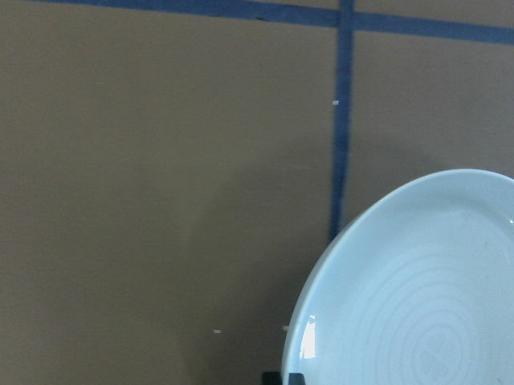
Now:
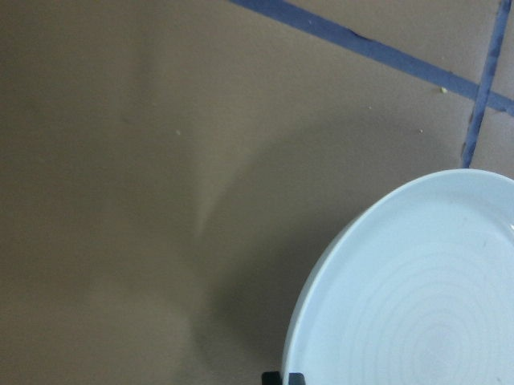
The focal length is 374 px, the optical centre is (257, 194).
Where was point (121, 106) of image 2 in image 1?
out of view
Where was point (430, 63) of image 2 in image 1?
out of view
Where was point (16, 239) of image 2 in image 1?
out of view
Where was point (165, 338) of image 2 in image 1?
out of view
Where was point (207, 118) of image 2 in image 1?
out of view
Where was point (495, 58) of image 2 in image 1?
out of view
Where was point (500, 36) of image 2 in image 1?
out of view
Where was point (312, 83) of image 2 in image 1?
out of view
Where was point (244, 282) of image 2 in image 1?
out of view
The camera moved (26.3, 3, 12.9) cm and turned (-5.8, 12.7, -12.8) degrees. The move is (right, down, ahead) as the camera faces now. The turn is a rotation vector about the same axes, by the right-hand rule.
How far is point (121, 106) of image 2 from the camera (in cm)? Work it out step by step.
Same point in image 1: out of view, so can't triangulate
Estimated depth ≈ 15.3 cm
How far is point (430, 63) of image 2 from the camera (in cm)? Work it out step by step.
Same point in image 1: out of view, so can't triangulate
Estimated depth ≈ 20.9 cm
